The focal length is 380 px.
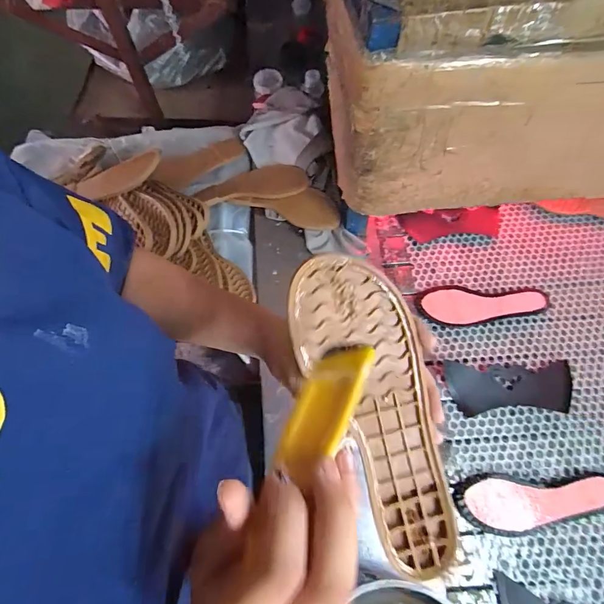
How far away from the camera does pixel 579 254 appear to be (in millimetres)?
768

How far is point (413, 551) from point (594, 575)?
47.4cm

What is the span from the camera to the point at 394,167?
21.90 inches

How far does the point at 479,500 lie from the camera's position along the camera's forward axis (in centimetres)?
58.4

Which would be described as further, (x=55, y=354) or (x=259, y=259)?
(x=259, y=259)

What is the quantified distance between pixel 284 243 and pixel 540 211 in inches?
20.81

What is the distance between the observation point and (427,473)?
0.286m

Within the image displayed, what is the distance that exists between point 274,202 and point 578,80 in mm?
492

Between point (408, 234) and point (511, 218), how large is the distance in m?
0.211

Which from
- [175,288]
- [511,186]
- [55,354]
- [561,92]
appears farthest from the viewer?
[511,186]

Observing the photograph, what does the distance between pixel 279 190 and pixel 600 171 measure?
527mm

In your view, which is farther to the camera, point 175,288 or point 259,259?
point 259,259

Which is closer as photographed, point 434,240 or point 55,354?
point 55,354

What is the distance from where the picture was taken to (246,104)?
45.42 inches

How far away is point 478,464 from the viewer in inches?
24.01

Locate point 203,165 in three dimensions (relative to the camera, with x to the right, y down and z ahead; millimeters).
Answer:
(-214, -294, 831)

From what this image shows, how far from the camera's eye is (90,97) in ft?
3.584

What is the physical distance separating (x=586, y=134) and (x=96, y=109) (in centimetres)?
114.6

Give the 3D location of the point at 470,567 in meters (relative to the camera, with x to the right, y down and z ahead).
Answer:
(0.244, 0.384, 0.557)

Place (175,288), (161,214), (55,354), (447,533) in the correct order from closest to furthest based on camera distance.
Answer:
1. (55,354)
2. (447,533)
3. (175,288)
4. (161,214)

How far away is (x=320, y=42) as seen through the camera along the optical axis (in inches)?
38.06

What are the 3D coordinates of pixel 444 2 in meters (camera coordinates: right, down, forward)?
(0.146, -0.307, 0.393)

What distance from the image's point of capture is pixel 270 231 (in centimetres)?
76.4
